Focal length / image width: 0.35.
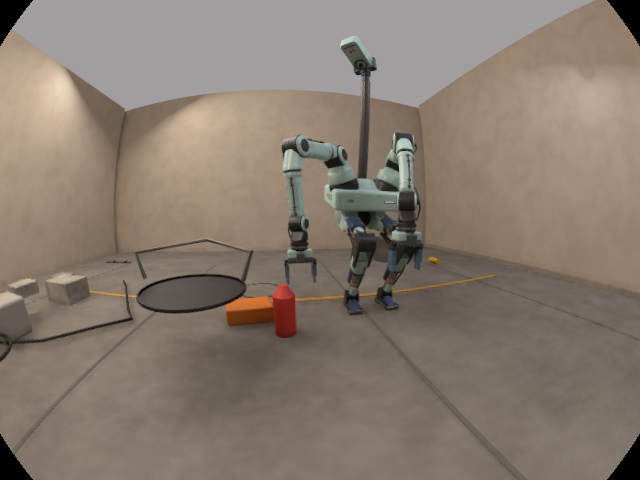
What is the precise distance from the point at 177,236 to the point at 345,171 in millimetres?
2923

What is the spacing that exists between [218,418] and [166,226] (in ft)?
10.769

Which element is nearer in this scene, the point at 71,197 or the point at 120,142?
the point at 71,197

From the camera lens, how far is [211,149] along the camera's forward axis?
2.864 metres

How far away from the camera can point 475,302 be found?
1054 millimetres

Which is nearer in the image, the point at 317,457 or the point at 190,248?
the point at 317,457

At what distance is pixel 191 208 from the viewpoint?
2.905m

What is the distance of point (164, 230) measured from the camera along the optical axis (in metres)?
2.855

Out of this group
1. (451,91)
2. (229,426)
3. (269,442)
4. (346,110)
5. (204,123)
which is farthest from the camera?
(346,110)

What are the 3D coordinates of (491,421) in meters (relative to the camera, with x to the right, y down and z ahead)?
(0.417, 0.441, 0.303)

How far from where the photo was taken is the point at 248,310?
0.919m

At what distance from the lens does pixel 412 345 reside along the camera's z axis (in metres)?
0.735

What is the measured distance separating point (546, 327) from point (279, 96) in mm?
3880

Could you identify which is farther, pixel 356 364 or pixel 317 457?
pixel 356 364

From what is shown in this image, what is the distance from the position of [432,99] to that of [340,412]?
4.027 m

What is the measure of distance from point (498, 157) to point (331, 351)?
263.7 cm

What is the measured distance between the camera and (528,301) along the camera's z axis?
3.008 feet

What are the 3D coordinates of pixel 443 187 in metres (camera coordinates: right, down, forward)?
(1.838, -0.781, 2.950)

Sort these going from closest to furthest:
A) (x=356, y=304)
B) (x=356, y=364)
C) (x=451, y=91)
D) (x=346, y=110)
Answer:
(x=356, y=364), (x=356, y=304), (x=451, y=91), (x=346, y=110)

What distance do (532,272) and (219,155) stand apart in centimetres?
408.9

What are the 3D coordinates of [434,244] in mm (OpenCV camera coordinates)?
(1807, 71, 3246)

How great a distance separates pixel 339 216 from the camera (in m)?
1.190

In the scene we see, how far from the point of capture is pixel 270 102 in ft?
9.614
